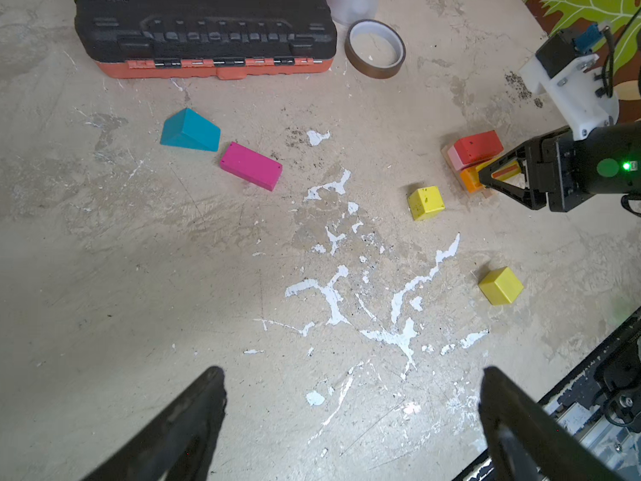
If someone behind the camera can't find the magenta block at (x=245, y=164), should I say check to the right or left of the red block at (x=478, y=148)? Return JSON.
Answer:
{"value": "left"}
Of the magenta block at (x=245, y=164) or the red block at (x=478, y=148), which one would someone be wrong to call the one on the right in this photo? Return JSON.
Answer:
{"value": "the magenta block"}
